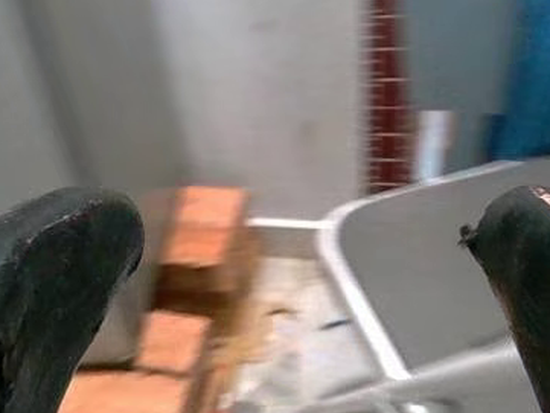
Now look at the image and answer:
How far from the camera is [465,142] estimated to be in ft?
2.529

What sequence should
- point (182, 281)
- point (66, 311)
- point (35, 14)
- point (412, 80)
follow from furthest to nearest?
point (182, 281), point (412, 80), point (35, 14), point (66, 311)

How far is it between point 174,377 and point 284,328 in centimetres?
30.5

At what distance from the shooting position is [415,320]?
0.546 metres

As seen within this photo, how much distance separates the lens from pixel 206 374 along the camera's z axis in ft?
2.868

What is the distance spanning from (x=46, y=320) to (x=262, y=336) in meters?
1.006

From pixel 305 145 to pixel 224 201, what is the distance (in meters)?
0.163

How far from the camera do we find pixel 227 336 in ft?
3.217

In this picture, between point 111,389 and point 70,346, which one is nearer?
point 70,346

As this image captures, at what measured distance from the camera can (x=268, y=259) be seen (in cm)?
119.2

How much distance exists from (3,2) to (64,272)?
490mm

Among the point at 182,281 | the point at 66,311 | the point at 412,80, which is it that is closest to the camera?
the point at 66,311

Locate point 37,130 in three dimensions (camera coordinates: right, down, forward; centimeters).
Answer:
(-22.5, -7.2, 56.8)

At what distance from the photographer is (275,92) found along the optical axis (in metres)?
0.962

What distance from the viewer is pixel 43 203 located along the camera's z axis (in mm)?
81

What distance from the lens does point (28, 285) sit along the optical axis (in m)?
0.069

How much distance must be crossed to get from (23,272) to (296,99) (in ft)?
3.006

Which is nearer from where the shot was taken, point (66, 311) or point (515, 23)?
point (66, 311)

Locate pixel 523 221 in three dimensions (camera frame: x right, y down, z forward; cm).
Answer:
(3.6, 0.2, 9.1)

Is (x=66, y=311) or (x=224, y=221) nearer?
(x=66, y=311)

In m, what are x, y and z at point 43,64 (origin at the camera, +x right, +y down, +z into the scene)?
(-0.209, -0.128, 0.539)

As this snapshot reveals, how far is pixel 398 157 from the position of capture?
96.6cm

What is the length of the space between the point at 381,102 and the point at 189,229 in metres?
0.355
